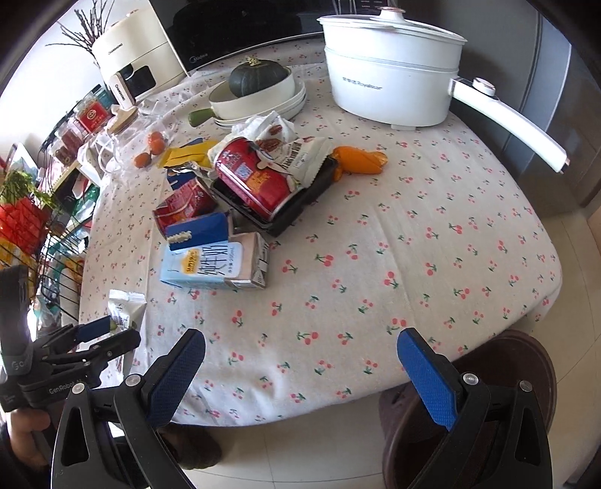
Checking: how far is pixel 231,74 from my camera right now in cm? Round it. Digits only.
28
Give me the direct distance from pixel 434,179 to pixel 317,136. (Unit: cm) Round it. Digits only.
18
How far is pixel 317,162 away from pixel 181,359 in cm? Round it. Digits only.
23
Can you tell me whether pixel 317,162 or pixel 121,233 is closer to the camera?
pixel 317,162
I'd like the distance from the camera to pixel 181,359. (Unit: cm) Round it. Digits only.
8
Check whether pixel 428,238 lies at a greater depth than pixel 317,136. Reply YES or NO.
NO
